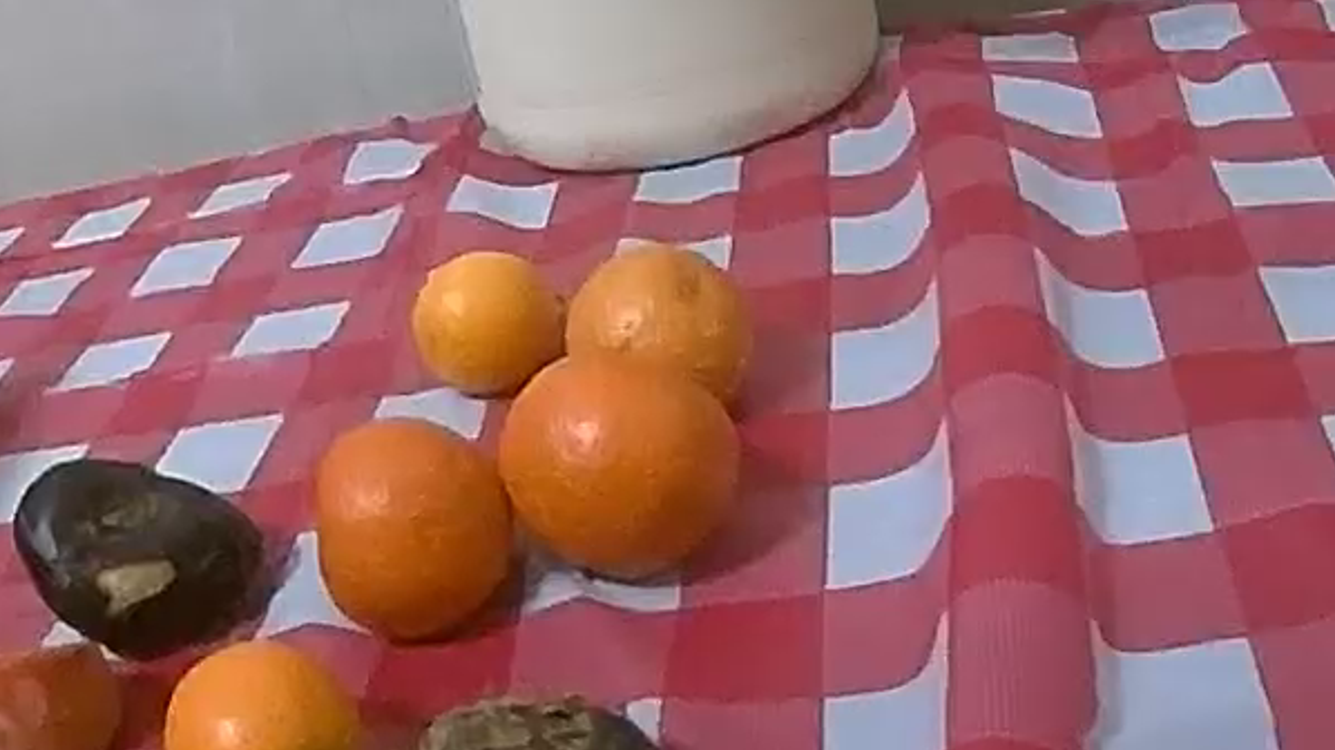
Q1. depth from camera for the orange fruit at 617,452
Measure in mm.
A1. 286 millimetres

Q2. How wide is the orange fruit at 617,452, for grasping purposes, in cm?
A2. 4.3 centimetres

